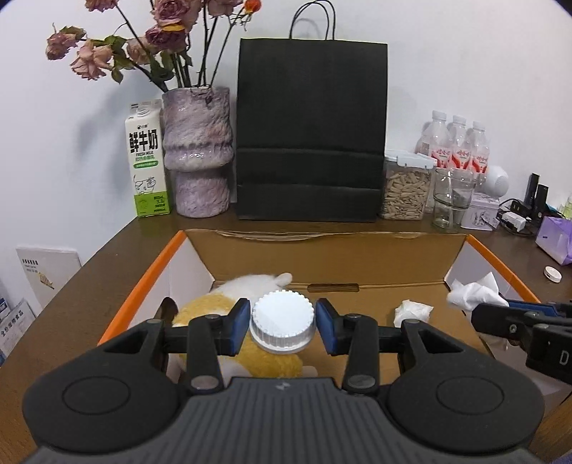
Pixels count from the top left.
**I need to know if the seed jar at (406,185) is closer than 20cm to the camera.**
no

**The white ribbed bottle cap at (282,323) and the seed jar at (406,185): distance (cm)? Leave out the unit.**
42.8

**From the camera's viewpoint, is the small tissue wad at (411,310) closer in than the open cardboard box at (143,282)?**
no

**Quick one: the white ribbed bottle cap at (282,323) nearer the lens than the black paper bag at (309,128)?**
yes

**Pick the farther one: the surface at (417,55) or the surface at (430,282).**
surface at (417,55)

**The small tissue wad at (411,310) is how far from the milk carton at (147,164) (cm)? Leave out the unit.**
50.5

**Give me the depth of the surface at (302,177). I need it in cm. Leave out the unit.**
45.8

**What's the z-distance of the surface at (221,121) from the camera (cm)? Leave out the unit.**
43.3

